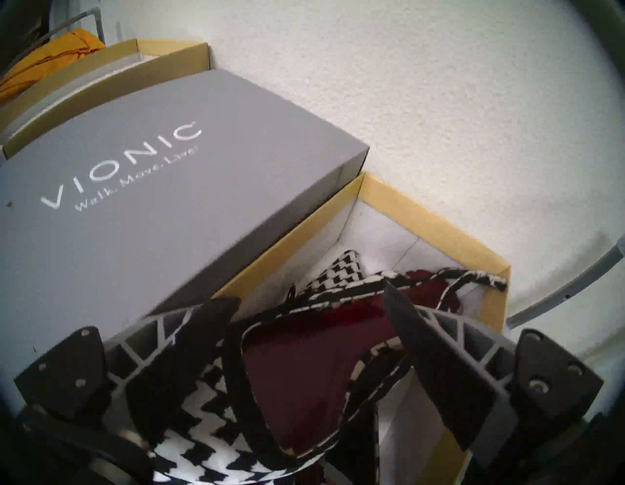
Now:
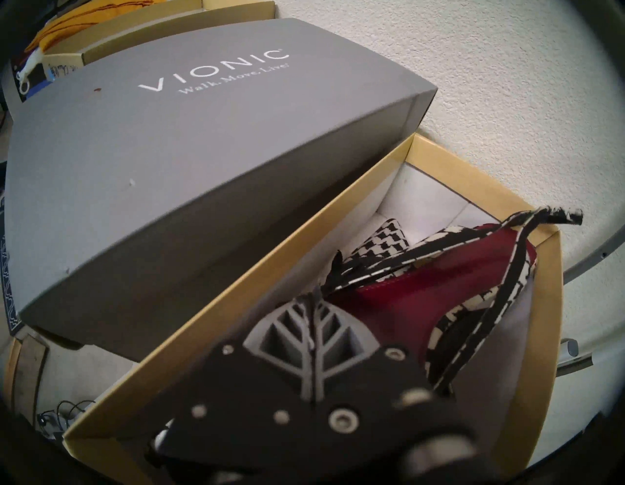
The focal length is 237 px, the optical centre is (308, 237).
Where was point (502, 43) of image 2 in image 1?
[445, 80]
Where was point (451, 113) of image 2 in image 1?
[392, 159]
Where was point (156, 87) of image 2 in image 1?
[55, 202]
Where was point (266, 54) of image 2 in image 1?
[176, 133]
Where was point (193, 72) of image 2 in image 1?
[93, 174]
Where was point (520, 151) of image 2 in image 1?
[467, 194]
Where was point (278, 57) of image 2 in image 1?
[189, 137]
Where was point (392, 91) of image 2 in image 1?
[314, 165]
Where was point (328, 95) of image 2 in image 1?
[238, 187]
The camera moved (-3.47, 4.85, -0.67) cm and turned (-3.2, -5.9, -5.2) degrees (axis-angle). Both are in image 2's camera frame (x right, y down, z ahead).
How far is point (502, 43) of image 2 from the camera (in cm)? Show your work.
Same point in image 1: (445, 80)
Lens distortion: too large to triangulate
Depth ≈ 15.7 cm
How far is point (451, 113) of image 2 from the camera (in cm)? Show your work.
Same point in image 1: (392, 159)
Lens distortion: too large to triangulate
Depth ≈ 23.4 cm
